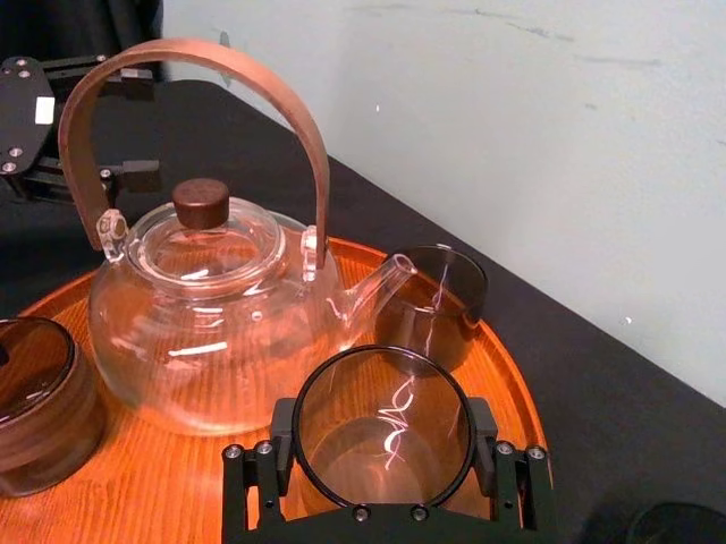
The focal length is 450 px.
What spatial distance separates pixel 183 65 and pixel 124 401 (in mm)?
790

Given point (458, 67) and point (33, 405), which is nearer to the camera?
point (33, 405)

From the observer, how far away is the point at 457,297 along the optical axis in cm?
30.4

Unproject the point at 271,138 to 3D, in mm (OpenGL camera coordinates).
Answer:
(-123, 184, -585)

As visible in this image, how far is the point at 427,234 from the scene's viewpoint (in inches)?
17.16

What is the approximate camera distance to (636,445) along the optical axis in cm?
26.6

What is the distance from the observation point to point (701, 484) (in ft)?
0.817

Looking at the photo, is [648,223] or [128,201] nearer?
[648,223]

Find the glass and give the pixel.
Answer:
[383,432]

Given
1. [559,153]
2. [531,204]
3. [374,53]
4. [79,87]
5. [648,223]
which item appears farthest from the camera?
[374,53]

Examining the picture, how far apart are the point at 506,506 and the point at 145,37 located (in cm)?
101.5

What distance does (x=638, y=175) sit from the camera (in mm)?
292

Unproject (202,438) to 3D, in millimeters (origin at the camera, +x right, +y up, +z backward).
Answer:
(-90, -88, -246)

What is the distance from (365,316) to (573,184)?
19.1 centimetres

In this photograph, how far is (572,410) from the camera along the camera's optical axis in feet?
0.925

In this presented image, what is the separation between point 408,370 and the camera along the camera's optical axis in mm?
187

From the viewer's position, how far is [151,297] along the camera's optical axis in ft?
0.699

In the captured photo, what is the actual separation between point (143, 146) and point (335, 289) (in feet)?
1.354
